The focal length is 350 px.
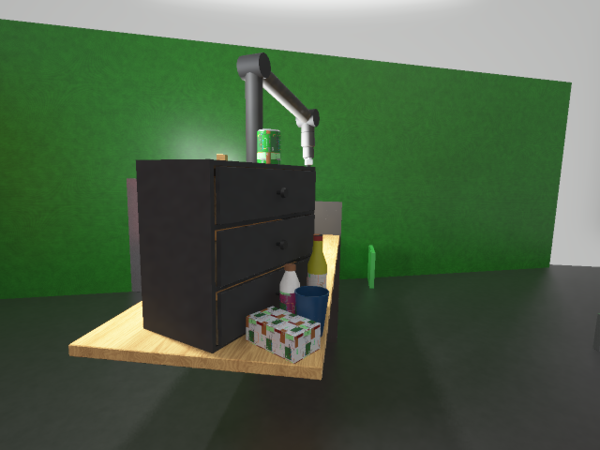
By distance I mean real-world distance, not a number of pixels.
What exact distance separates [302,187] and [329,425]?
4.205ft

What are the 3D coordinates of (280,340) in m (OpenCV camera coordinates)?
(-0.043, 0.258, 0.776)

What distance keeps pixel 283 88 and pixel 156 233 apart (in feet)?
2.939

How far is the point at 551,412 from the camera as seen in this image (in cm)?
183.6

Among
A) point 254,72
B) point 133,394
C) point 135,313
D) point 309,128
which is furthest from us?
point 133,394

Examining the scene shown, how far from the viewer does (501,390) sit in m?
2.015

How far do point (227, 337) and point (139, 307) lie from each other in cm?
40.5

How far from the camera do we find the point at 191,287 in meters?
0.803

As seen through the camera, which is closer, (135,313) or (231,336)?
(231,336)

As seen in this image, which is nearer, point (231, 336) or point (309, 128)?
point (231, 336)

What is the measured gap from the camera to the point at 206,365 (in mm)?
780

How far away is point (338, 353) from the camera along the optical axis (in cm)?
239.6

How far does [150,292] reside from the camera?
0.882 metres

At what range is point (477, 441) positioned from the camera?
5.318 feet

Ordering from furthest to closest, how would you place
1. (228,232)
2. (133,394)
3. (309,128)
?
1. (133,394)
2. (309,128)
3. (228,232)

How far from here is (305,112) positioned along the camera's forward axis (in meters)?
1.678

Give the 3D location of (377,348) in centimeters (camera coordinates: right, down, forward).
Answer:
(55.3, 88.1, 248.6)

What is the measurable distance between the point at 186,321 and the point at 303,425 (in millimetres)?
1190

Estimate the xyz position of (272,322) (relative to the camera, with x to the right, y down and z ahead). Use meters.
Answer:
(-0.064, 0.228, 0.811)

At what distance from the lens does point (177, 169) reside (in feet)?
2.571

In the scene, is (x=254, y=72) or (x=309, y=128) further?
(x=309, y=128)

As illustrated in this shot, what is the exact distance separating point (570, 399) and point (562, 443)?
0.442 metres

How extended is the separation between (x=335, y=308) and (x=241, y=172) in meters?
1.903
